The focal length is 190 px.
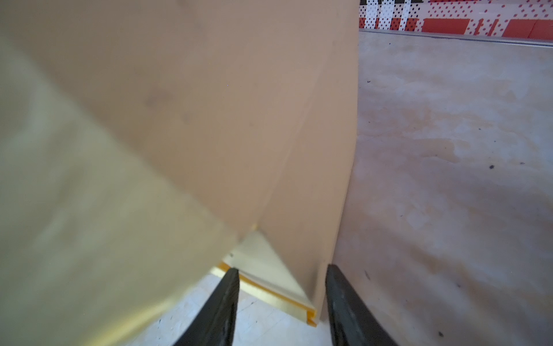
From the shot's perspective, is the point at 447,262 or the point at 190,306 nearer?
the point at 447,262

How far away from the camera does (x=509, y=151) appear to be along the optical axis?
0.175 m

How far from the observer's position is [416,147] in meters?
0.205

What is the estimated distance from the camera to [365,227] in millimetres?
173

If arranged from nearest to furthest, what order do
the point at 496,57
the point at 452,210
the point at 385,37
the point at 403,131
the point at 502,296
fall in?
the point at 502,296 < the point at 452,210 < the point at 403,131 < the point at 496,57 < the point at 385,37

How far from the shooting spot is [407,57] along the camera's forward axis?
0.298 metres

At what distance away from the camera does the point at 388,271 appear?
15.0 centimetres

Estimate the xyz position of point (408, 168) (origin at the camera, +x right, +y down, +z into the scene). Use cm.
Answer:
(12.8, 0.0, 19.4)

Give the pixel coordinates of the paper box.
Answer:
[209,120]

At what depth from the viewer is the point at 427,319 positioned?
0.421ft

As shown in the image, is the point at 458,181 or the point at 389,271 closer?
the point at 389,271

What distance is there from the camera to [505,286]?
0.126m

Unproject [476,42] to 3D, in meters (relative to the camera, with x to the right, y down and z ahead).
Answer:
(0.276, -0.167, 0.272)

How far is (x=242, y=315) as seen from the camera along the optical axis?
6.36 inches

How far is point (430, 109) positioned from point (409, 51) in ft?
0.446

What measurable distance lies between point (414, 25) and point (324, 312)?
481 mm

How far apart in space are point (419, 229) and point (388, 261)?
37 millimetres

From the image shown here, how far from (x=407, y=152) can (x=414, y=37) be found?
0.245 m
